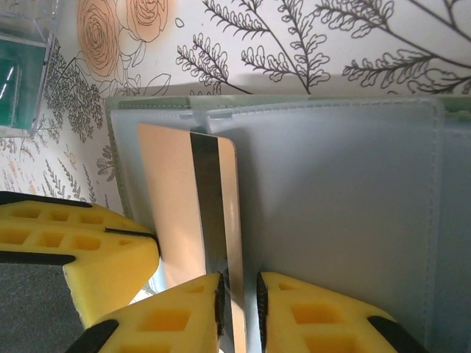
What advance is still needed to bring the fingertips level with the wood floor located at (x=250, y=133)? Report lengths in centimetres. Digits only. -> Can't see any wood floor.
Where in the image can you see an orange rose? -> (x=110, y=29)
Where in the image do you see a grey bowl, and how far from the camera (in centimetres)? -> Not in this picture.
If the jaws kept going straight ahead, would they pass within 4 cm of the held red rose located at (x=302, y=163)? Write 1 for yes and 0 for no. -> Held red rose not visible.
